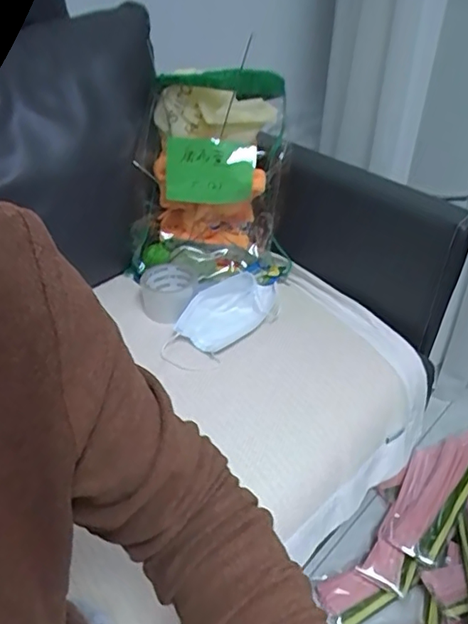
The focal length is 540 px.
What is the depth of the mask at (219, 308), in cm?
87.5
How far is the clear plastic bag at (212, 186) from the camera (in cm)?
89.3
